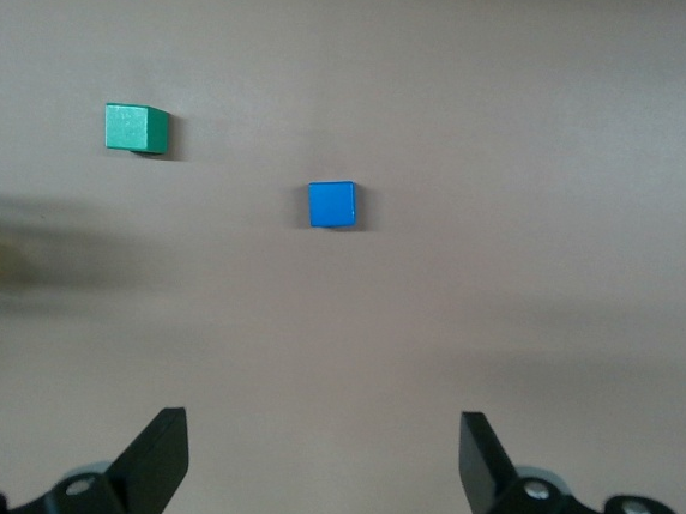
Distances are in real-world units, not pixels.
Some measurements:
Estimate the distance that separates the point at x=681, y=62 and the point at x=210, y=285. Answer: That's roughly 24 inches.
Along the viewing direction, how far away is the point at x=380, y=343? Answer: Depth: 23 inches.
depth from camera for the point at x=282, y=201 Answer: 23 inches, roughly.
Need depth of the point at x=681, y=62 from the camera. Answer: 20 inches, roughly.
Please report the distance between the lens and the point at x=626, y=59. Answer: The depth is 20 inches.
